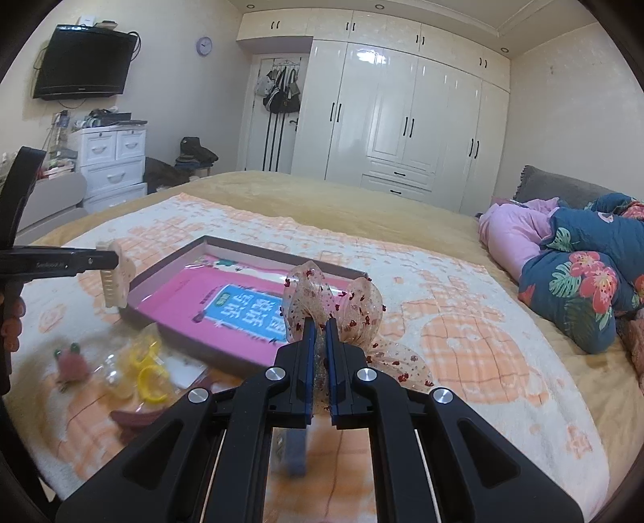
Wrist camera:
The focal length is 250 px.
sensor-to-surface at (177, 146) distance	195 centimetres
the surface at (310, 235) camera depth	58 centimetres
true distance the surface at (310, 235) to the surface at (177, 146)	223 centimetres
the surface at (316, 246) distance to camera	53 centimetres
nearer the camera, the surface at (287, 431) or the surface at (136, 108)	the surface at (287, 431)
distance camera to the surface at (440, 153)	224 centimetres
